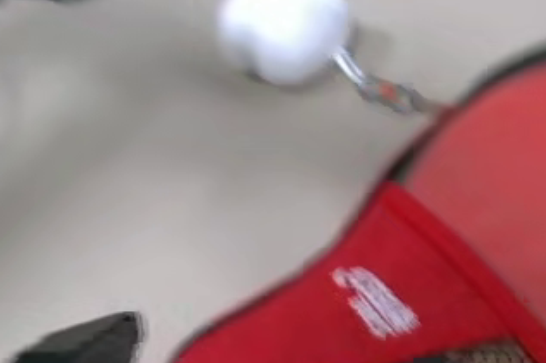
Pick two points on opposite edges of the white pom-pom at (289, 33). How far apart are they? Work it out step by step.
Physical span ≈ 6.1 cm
Opposite edges: (223, 5), (336, 53)
Apparent span = √((336 - 223)² + (53 - 5)²) = 123 px
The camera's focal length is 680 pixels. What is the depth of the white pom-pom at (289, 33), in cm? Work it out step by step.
Depth = focal length × physical span / apparent span = 680 × 6.1 / 123 = 33.7 cm
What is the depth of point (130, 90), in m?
0.363
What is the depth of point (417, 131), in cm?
31.0
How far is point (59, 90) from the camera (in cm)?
37.4
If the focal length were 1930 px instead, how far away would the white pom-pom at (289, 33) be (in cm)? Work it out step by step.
Depth = focal length × physical span / apparent span = 1930 × 6.1 / 123 = 95.7 cm
